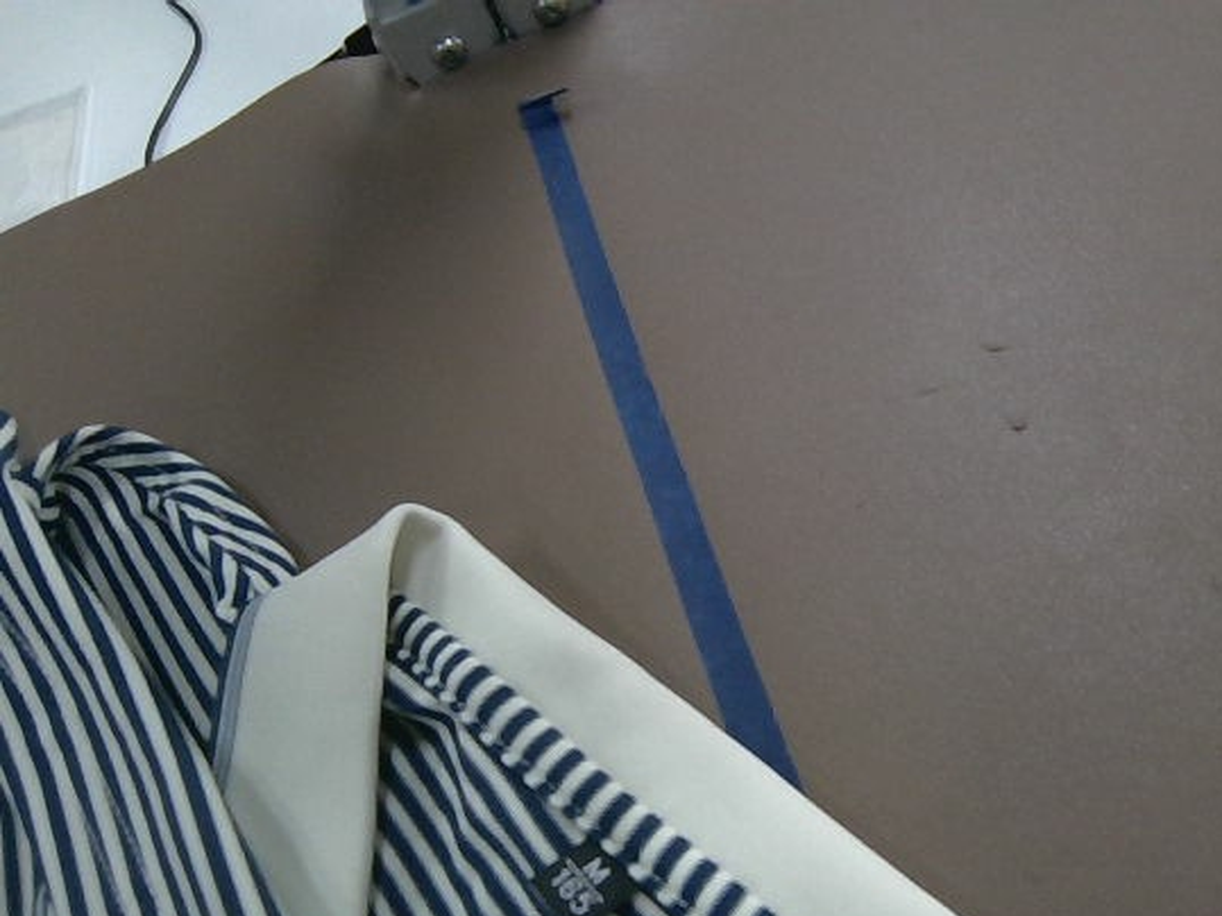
What does the size tag seen at (586, 885) measure across in cm?
1.4 cm
